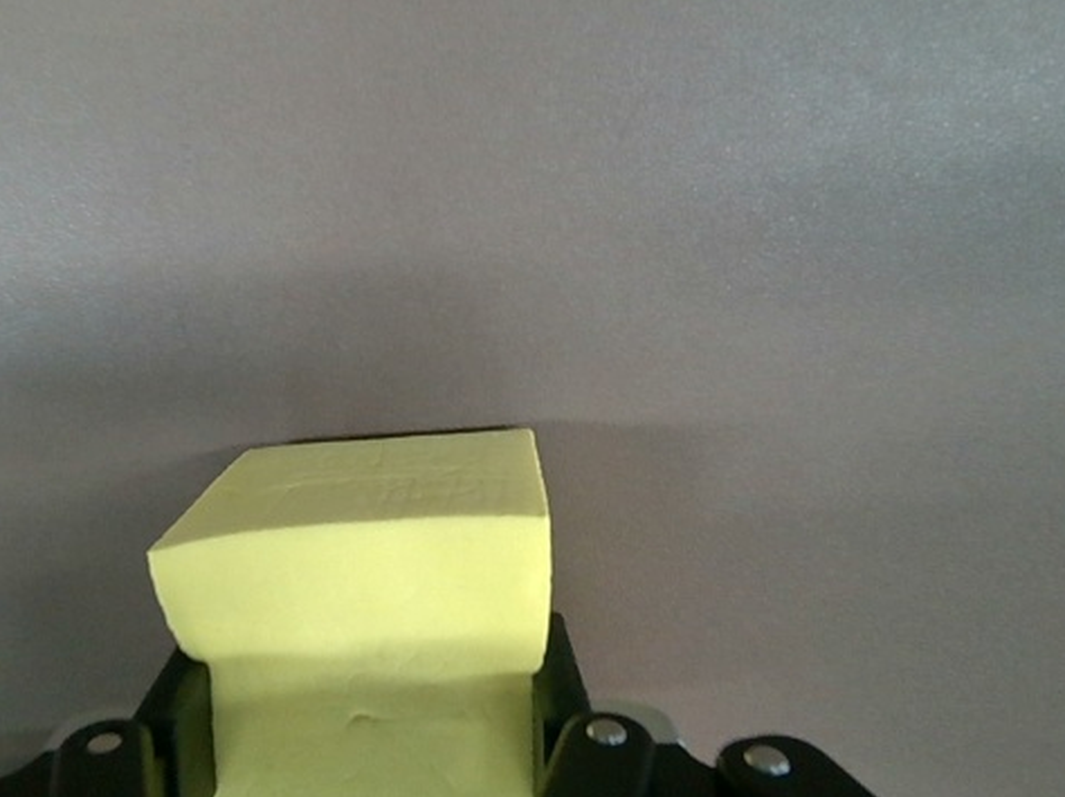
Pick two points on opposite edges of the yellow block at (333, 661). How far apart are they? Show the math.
Actual span ≈ 5.2 cm
Endpoints: (212, 669), (542, 648)
Apparent span = sqrt((542 - 212)^2 + (669 - 648)^2) = 331 px
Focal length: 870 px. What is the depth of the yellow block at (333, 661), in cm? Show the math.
Distance from the camera = focal length * actual span / apparent span = 870 * 5.2 / 331 = 13.7 cm
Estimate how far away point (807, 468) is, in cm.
19.1
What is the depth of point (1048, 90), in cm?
17.7
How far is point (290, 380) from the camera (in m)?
0.20
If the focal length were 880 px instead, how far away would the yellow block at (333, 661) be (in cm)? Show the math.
Distance from the camera = focal length * actual span / apparent span = 880 * 5.2 / 331 = 13.8 cm
